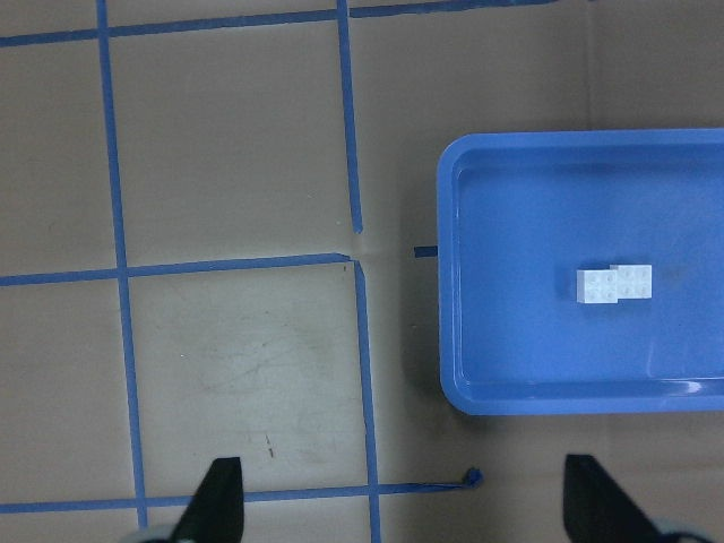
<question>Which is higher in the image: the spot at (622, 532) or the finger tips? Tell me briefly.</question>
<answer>The finger tips are higher in the image.</answer>
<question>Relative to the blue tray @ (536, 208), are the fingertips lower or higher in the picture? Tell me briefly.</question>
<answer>In the picture, the fingertips appear lower than the blue tray @ (536, 208).</answer>
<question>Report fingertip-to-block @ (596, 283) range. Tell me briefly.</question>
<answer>Distance from the fingertips to the block @ (596, 283): 40.5 cm.</answer>
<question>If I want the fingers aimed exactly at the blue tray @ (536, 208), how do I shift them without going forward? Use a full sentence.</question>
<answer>Aiming the tool tip at the blue tray without moving forward requires 15.5 cm to the right and 8.1 cm up.</answer>
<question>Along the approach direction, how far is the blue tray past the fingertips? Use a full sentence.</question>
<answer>Along the gripper's pointing direction, the blue tray lies ahead of the fingertips by 37.4 cm.</answer>
